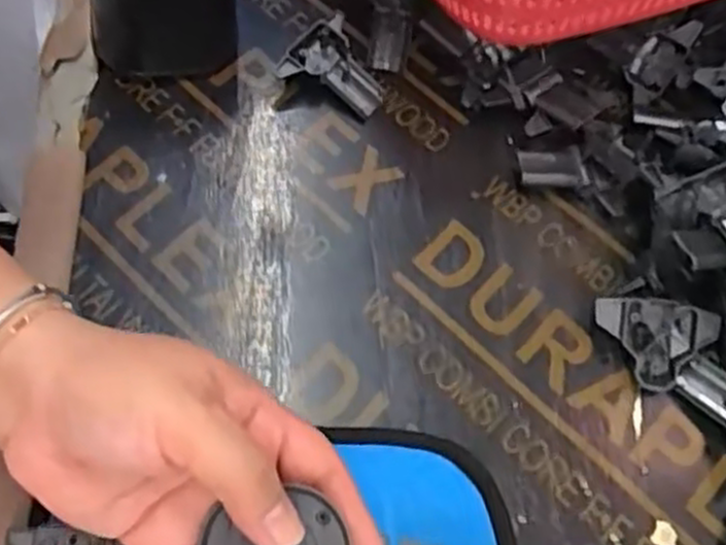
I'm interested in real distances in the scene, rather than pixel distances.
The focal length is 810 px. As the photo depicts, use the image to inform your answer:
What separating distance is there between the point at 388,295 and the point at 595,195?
0.13 metres

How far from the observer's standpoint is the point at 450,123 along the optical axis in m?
0.46

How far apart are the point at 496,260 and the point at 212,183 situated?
0.523ft

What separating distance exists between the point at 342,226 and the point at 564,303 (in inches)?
4.87

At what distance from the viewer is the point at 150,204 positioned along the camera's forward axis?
0.43 meters

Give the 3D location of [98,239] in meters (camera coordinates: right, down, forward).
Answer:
(-0.141, -0.019, 0.424)

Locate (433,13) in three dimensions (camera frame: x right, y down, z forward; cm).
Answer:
(4.2, -15.9, 48.7)

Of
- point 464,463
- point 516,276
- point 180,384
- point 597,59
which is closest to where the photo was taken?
point 180,384

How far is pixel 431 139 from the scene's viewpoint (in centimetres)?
46.1

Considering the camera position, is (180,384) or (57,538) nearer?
(180,384)

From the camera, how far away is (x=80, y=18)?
1.506ft

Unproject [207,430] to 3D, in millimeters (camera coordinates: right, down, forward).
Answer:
(-49, 48, 258)

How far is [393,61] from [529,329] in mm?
173

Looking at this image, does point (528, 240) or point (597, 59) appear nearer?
point (528, 240)

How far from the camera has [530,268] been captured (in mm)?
441

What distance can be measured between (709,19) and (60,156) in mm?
378

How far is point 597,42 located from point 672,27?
4.2 centimetres

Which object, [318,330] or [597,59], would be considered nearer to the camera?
[318,330]

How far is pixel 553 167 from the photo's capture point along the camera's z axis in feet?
1.45

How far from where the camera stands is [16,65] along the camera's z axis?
0.88m

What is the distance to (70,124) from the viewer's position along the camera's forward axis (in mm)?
446

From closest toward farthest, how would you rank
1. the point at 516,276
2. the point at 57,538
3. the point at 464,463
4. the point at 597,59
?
the point at 57,538, the point at 464,463, the point at 516,276, the point at 597,59

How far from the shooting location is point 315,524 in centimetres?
29.0
